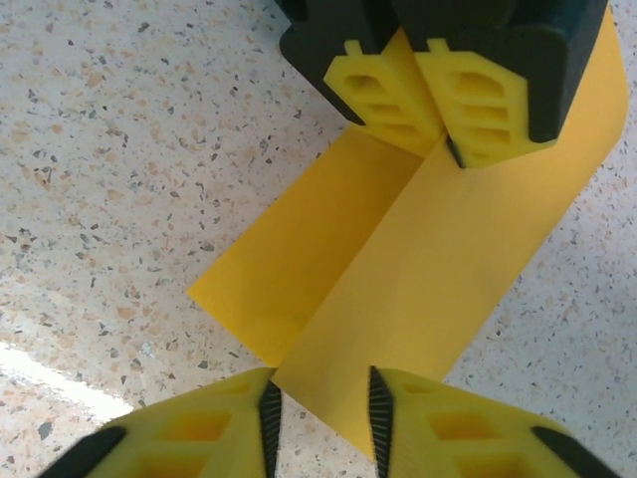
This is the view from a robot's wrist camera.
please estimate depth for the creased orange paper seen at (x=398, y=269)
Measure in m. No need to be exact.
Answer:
0.11 m
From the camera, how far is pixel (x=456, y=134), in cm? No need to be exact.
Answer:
10 cm
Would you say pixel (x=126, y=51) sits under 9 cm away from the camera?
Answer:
nope
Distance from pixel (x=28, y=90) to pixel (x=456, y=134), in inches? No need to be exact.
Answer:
5 in
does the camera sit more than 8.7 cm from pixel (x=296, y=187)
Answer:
yep
